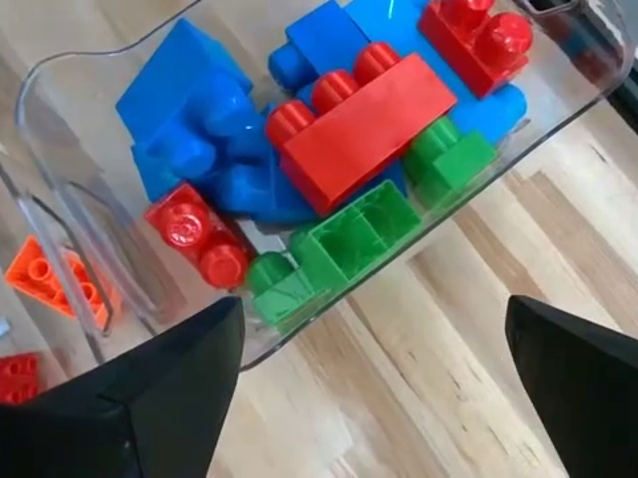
Operator: Rotate the picture so its right edge becomes the top. Is the small orange block at pixel column 31, row 276 now above or below the green block at pixel column 444, row 159?
Robot: below
Operator: Which direction, right or left from the camera's perspective, does the small orange block at pixel column 31, row 276 travel if someone pushes it directly away from the green block at pixel column 444, row 159?
Robot: left
